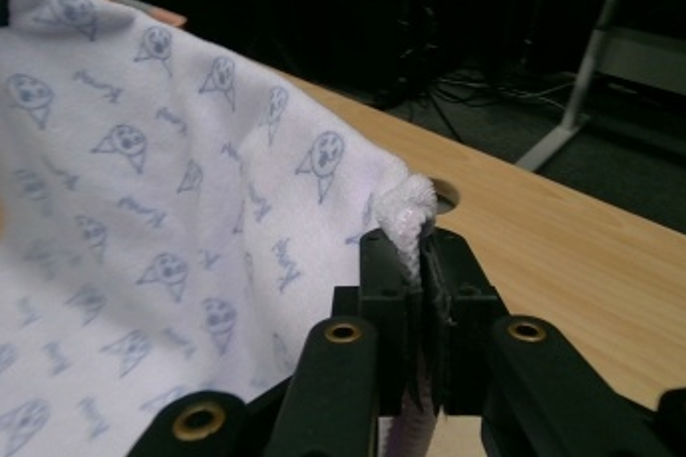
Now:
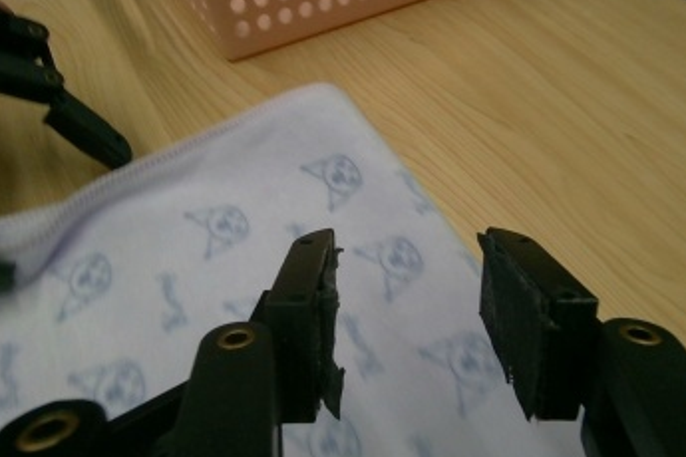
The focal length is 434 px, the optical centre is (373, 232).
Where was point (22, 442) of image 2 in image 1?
on the gripper
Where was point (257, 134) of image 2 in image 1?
out of view
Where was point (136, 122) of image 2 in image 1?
out of view
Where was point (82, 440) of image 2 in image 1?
on the gripper
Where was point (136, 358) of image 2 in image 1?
out of view
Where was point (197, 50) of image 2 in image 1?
out of view
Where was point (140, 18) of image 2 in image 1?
out of view
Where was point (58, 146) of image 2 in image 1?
out of view
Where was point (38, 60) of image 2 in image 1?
out of view
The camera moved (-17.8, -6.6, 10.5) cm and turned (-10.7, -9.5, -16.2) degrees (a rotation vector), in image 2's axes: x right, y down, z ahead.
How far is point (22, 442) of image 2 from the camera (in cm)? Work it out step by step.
In image 1: it moves with the camera, so can't triangulate
Depth ~ 5.2 cm
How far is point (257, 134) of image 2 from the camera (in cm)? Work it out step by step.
In image 1: out of view, so can't triangulate
Depth ~ 23.6 cm
